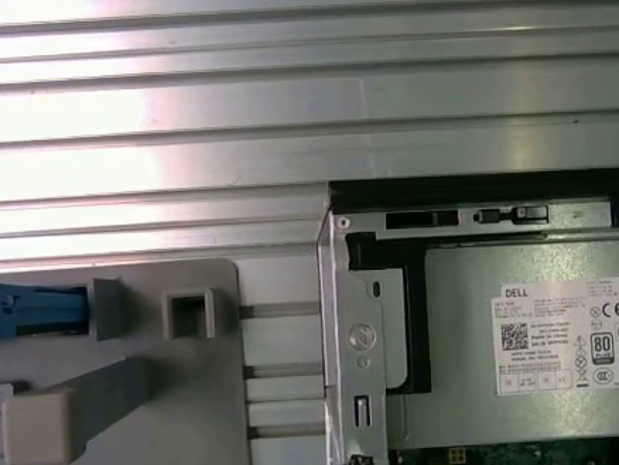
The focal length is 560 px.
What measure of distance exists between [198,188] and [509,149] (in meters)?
0.210

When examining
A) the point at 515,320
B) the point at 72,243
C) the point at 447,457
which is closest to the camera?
the point at 515,320

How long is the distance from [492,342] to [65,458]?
17.5 cm

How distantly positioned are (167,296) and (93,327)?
0.047m

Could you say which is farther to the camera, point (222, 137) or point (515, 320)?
point (222, 137)

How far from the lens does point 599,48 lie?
15.30 inches

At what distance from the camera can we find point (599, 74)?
15.23 inches

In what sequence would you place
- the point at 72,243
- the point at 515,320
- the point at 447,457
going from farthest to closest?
the point at 72,243 > the point at 447,457 > the point at 515,320

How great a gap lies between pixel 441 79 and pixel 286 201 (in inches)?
5.25

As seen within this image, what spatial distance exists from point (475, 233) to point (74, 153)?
283mm

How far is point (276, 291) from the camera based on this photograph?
1.210 feet

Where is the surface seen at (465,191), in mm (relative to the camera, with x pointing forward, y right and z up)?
(205, 57, 15)

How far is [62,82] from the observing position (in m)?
0.382

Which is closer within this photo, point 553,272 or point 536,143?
point 553,272

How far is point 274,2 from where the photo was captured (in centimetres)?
38.9

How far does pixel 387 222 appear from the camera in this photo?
206 millimetres

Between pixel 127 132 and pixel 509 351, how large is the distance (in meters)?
0.284

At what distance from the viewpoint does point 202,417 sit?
0.354m

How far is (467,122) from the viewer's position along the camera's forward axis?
0.383 m

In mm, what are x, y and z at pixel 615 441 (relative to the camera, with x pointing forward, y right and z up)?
(342, 194, -132)

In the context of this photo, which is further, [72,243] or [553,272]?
[72,243]

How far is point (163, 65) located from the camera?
0.384 m

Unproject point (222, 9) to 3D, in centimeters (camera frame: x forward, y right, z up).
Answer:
(38.8, -5.9, 15.0)
